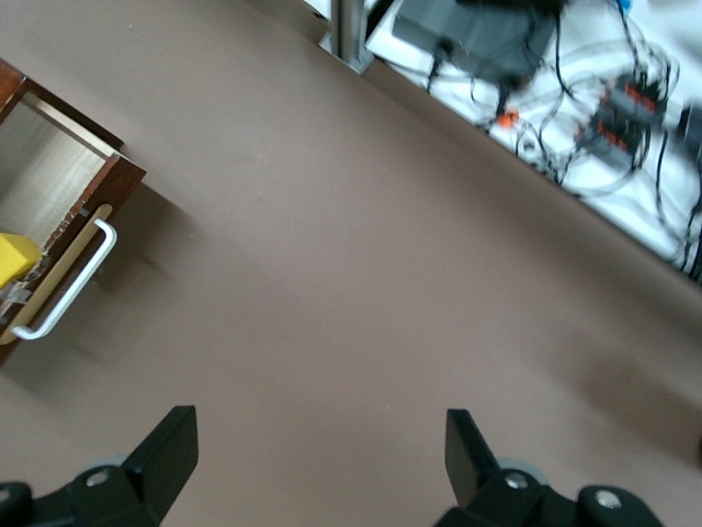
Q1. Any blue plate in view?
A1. No.

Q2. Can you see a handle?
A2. Yes.

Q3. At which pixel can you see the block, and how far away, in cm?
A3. (x=14, y=258), 46.0 centimetres

